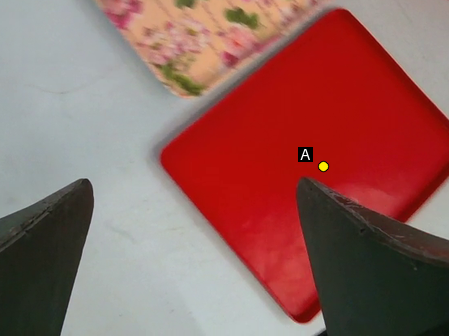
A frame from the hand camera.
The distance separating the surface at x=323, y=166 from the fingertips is 22.2 cm.
